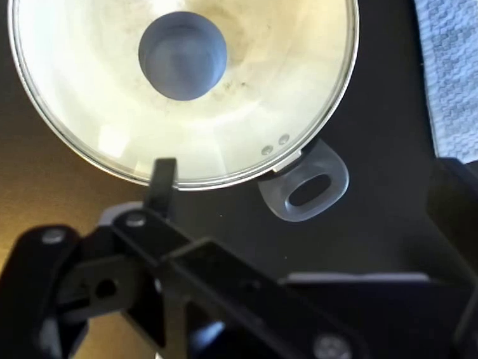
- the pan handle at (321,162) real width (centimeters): 4.9
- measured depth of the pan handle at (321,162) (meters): 0.413
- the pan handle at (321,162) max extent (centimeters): 7.7
